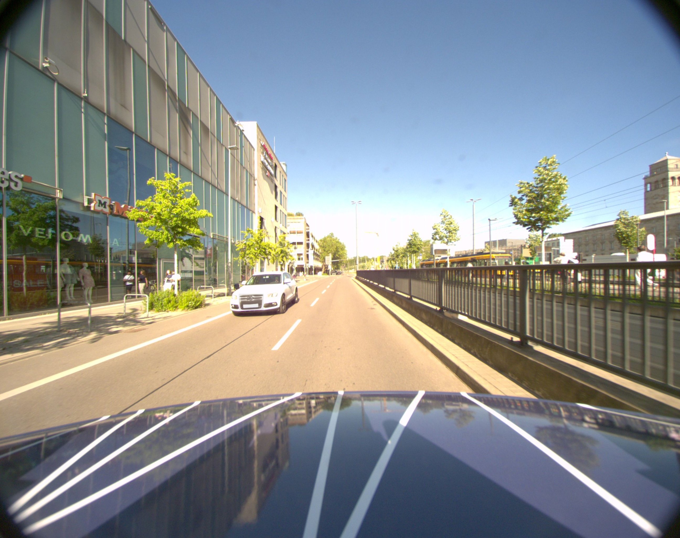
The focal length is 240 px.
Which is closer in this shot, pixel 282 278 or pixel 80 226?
pixel 282 278

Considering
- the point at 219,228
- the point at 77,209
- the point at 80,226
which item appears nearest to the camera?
the point at 77,209

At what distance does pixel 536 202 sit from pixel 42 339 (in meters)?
18.5

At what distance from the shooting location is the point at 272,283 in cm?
1165

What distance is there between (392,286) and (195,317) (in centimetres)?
837

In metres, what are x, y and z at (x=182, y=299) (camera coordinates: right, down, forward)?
(-7.14, 1.25, 10.73)

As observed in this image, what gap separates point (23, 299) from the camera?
34.8ft

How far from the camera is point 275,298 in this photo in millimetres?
8593

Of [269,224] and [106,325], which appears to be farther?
[269,224]

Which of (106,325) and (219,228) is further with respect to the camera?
(219,228)

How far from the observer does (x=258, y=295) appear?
8.47 m

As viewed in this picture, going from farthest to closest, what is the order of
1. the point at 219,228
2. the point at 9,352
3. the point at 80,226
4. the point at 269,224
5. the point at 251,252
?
the point at 269,224 > the point at 219,228 > the point at 251,252 > the point at 80,226 > the point at 9,352

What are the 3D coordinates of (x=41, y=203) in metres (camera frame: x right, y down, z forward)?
(-14.50, -3.28, 11.54)

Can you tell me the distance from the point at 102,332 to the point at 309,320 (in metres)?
6.27

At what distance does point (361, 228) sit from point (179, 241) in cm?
3811

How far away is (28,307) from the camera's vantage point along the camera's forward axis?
10.6 metres

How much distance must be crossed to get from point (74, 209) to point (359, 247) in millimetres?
39719

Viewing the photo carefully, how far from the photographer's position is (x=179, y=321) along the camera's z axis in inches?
355

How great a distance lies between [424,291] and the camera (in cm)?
643

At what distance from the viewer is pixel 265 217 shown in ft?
111

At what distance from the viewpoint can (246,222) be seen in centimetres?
2783

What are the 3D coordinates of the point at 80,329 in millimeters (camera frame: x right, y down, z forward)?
(-8176, 1818, 7500)

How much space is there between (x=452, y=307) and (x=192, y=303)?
10764mm
